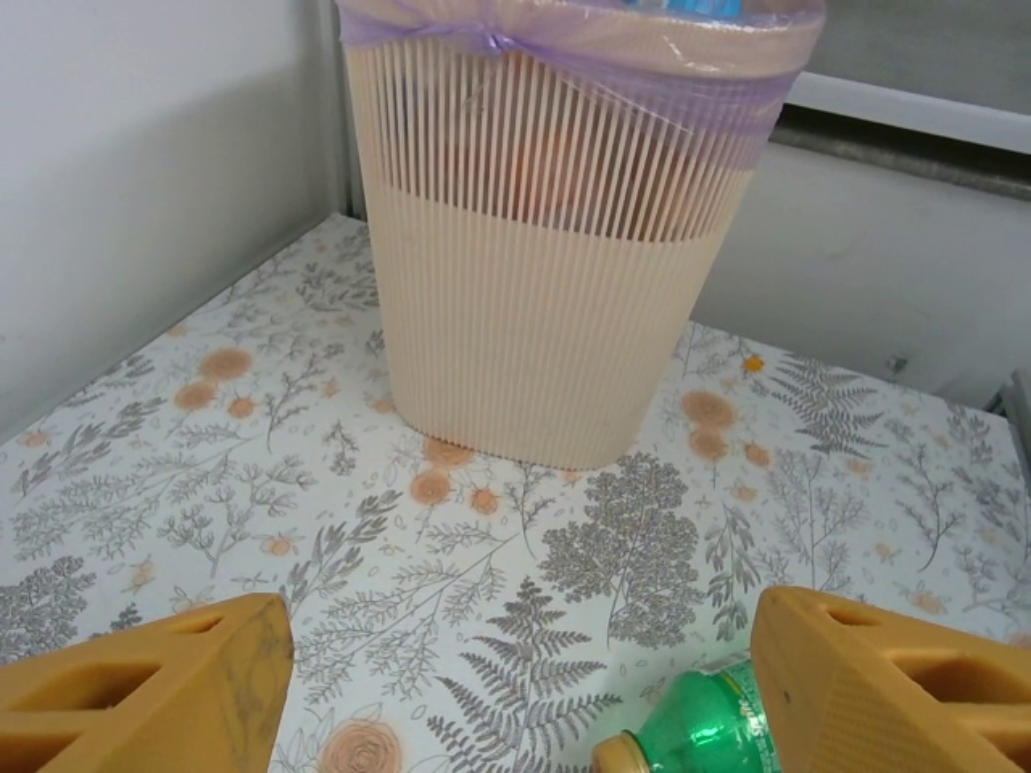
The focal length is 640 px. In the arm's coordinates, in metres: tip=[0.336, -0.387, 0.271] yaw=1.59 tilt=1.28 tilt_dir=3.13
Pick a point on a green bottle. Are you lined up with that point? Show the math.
Green bottle: at (706, 725)
Spot straight below the gripper: below the image
Error right in the image ≈ 0.103 m
Error up in the image ≈ 0.064 m
Image right, in the arm's axes = (cos(yaw), sin(yaw)) = (cos(1.59), sin(1.59)) = (-0.019, 1.000)
Image up, in the arm's axes = (-sin(yaw), cos(yaw)) = (-1.000, -0.019)
Move = error right · image right + error up · image up = 0.103 · (-0.019, 1.000) + 0.064 · (-1.000, -0.019) = (-0.066, 0.102) m
New position = tip + move = (0.336, -0.387) + (-0.066, 0.102) = (0.270, -0.285) m
Distance to move = √((-0.066)² + 0.102²) = 0.121 m
Lined up (within 0.02 m)? 0.121 ≥ 0.02, so no
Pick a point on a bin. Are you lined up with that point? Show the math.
Bin: at (559, 148)
Spot straight below the gripper: below the image
Error right in the image ≈ 0.022 m
Error up in the image ≈ 0.240 m
Image right, in the arm's axes = (cos(yaw), sin(yaw)) = (cos(1.59), sin(1.59)) = (-0.019, 1.000)
Image up, in the arm's axes = (-sin(yaw), cos(yaw)) = (-1.000, -0.019)
Move = error right · image right + error up · image up = 0.022 · (-0.019, 1.000) + 0.240 · (-1.000, -0.019) = (-0.240, 0.017) m
New position = tip + move = (0.336, -0.387) + (-0.240, 0.017) = (0.096, -0.370) m
Distance to move = √((-0.240)² + 0.017²) = 0.241 m
Lined up (within 0.02 m)? 0.241 ≥ 0.02, so no
